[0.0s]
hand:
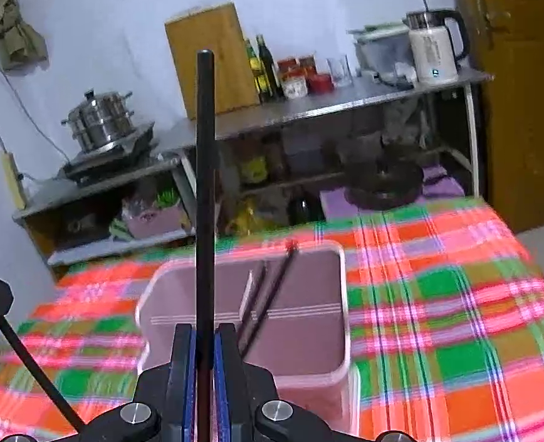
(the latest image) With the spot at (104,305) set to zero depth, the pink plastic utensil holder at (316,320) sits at -11 in.
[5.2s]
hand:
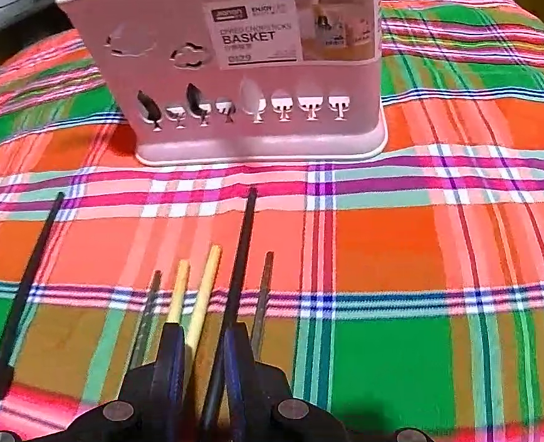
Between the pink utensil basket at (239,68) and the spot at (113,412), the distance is 6 in.
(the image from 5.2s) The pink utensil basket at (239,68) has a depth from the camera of 7 in.
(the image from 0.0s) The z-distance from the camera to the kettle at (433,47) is 42 in.
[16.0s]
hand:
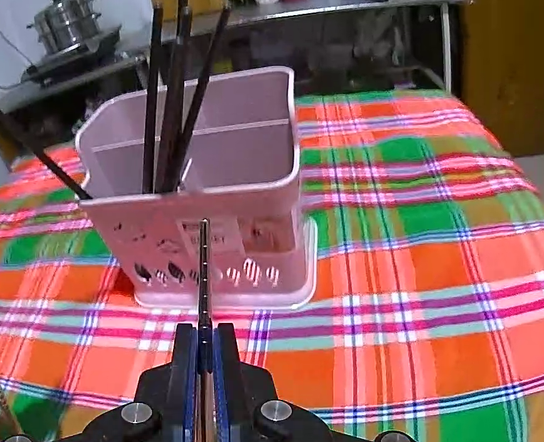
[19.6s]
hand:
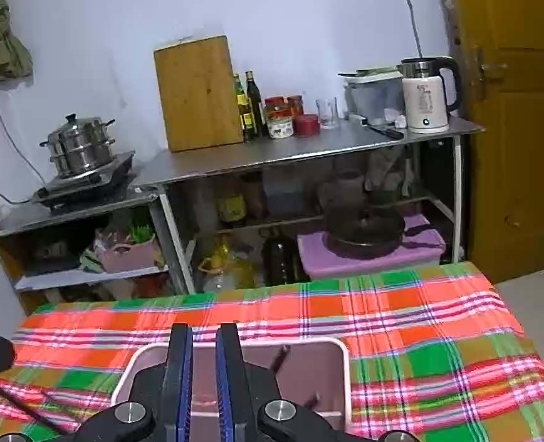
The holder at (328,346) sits 9 in from the camera.
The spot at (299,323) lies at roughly 19 in from the camera.
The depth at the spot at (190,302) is 22 in.
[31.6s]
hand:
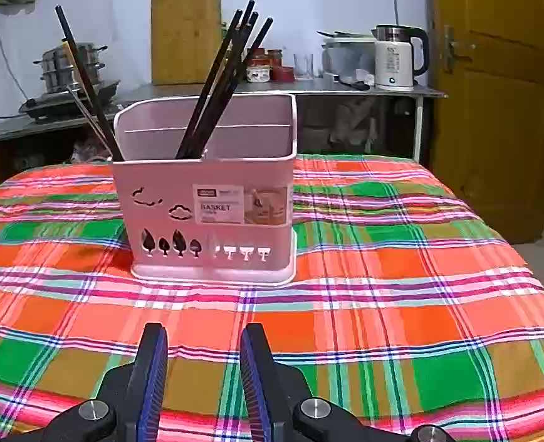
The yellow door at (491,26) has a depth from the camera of 49 in.
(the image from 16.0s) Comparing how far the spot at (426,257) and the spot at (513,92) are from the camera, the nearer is the spot at (426,257).
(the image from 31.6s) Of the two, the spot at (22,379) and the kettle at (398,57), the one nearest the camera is the spot at (22,379).
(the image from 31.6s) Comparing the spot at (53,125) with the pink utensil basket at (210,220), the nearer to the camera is the pink utensil basket at (210,220).
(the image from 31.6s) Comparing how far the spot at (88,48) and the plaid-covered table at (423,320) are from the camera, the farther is the spot at (88,48).
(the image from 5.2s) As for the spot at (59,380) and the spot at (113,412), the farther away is the spot at (59,380).
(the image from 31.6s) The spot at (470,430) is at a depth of 7 in.
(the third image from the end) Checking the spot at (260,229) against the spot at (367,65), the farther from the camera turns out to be the spot at (367,65).
